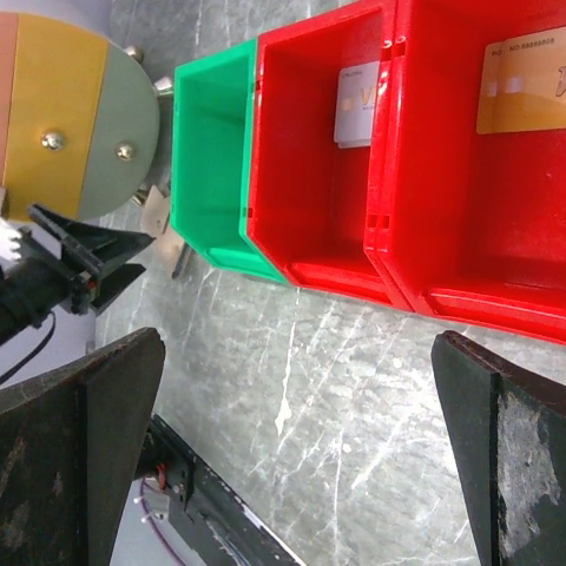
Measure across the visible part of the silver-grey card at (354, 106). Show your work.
Physical size ≈ 5.8 cm
Edge pixels: (351, 147), (359, 65)
Size in pixels = √((359 − 351)² + (147 − 65)²) = 82 px
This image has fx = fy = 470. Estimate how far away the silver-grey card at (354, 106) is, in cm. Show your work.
Depth = focal length × physical size ÷ size in pixels = 470 × 5.8 ÷ 82 = 33.2 cm
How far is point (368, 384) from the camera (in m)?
0.366
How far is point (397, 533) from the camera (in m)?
0.352
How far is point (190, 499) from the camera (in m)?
0.580
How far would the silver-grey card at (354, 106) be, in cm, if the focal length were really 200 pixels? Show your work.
Depth = focal length × physical size ÷ size in pixels = 200 × 5.8 ÷ 82 = 14.1 cm
